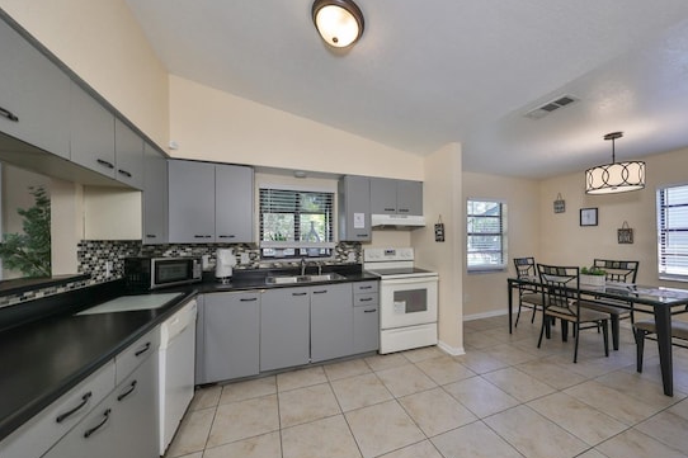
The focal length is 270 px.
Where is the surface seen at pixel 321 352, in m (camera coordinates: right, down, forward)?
(-0.20, 1.26, 2.70)

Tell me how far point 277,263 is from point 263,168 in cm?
108

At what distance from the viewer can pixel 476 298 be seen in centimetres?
424

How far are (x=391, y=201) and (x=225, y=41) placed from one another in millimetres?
2188

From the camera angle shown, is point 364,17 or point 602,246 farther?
point 602,246

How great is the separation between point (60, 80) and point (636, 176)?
4.38 m

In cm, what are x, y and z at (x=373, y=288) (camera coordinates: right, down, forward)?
(35, 67, 289)

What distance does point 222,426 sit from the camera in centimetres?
192

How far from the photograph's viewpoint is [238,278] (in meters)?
2.92

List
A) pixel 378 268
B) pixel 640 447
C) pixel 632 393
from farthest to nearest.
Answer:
1. pixel 378 268
2. pixel 632 393
3. pixel 640 447

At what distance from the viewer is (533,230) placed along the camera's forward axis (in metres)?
4.69

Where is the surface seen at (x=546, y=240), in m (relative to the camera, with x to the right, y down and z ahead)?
(3.78, 0.22, 4.62)

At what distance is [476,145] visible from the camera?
3126 millimetres

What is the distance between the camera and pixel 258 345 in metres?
2.52

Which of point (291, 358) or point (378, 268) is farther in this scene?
point (378, 268)

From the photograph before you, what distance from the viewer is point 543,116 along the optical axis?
239 cm

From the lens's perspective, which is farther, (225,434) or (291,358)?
(291,358)

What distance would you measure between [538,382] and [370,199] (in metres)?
2.49

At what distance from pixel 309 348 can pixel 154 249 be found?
6.01ft

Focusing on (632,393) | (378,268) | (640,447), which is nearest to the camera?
(640,447)

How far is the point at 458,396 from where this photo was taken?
2.12 metres

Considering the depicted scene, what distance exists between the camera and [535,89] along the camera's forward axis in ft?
6.49

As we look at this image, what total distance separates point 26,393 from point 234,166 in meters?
2.29
